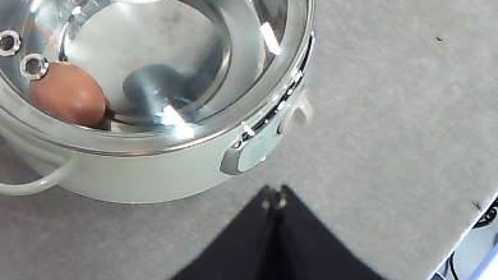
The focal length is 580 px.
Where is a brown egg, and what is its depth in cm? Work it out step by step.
Position in the image: (68, 96)
Opposite edges: (42, 78), (106, 113)
Span in the image = √((106 − 42)² + (113 − 78)²) = 73 px
Physical span ≈ 5.1 cm
Distance = focal length × physical span / span in the image = 580 × 5.1 / 73 = 40.5 cm
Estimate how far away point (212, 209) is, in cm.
46.7
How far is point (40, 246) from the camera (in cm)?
43.9
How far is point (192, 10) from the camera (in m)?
0.51
